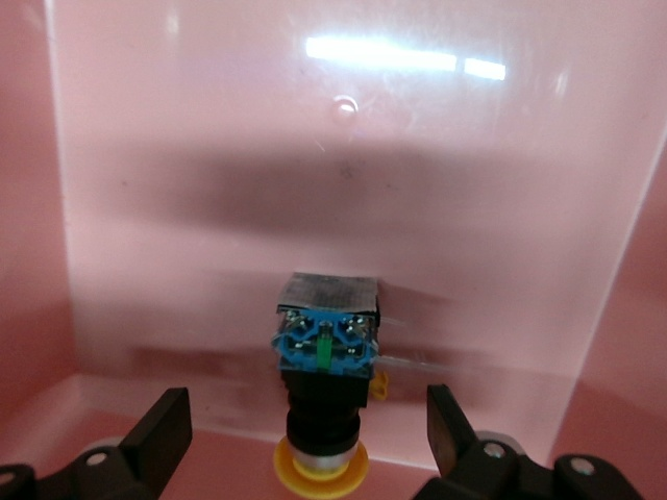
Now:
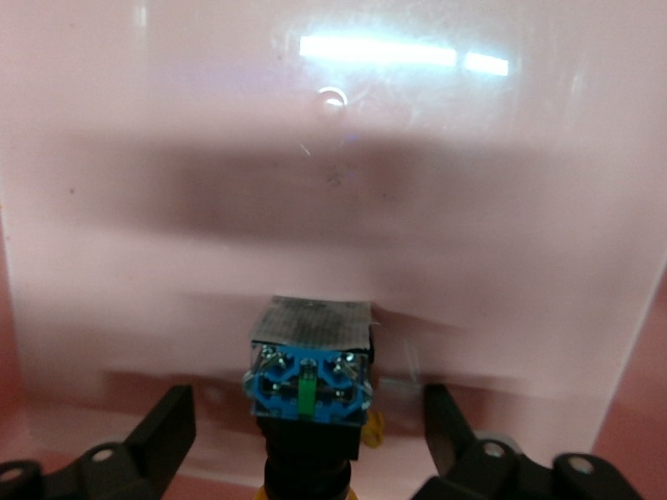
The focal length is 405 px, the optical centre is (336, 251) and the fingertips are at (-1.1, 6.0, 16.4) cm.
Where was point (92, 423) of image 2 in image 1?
[133, 388]
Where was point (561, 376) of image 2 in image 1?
[537, 351]
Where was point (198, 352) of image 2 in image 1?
[227, 325]
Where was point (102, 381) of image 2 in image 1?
[142, 352]
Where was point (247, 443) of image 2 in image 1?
[270, 403]
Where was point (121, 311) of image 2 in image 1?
[161, 290]
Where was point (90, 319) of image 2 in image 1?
[134, 297]
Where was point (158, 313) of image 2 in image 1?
[194, 291]
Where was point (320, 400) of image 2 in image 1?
[335, 356]
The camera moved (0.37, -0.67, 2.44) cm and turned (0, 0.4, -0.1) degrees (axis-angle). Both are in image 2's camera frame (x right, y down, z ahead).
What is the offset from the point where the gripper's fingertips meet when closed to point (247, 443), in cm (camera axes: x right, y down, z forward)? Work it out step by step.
Match in image 1: (270, 403)
Lens distortion: small
With the camera's turn undone = (270, 403) rotated by (0, -0.4, 0.1) degrees = (267, 403)
Shift in y = 403 - 443 = -40 px
Pixels from centre = 403 - 251 = 152 px
Depth = (focal length · move down - pixels from centre · move ahead) / shift = (405 · (-0.67) - 152 · 2.44) / (-40) = (-271.35 - 370.88) / (-40) = -642.23 / (-40) = 16.1 cm
Right of the camera = (x - centre x) · depth / focal length = (247 - 336) · 16.1 / 405 = -3.5 cm
Down from the camera = (y - centre y) · depth / focal length = (443 - 251) · 16.1 / 405 = 7.6 cm
From the fingertips = (right, down, depth) - fingertips = (-3.5, 7.6, 16.1) - (-1.1, 6.0, 16.4) = (-2.4, 1.6, -0.3) cm
Would the fingertips close on that exact spot? maybe
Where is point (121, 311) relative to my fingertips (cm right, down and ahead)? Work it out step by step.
Match in image 1: (161, 290)
Lens distortion: small
With the camera's turn undone = (161, 290) rotated by (0, -0.4, 0.1) degrees = (158, 290)
Shift in x = 158 - 121 = 37 px
Pixels from centre = 158 - 336 = -178 px
Depth = (focal length · move right - pixels from centre · move ahead) / shift = (405 · 0.37 - (-178) · 2.44) / 37 = (149.85 - (-434.32)) / 37 = 584.17 / 37 = 15.8 cm
Right of the camera = (x - centre x) · depth / focal length = (121 - 336) · 15.8 / 405 = -8.4 cm
Down from the camera = (y - centre y) · depth / focal length = (311 - 251) · 15.8 / 405 = 2.3 cm
From the fingertips = (right, down, depth) - fingertips = (-8.4, 2.3, 15.8) - (-1.1, 6.0, 16.4) = (-7.3, -3.7, -0.6) cm
Would the fingertips close on that exact spot? no
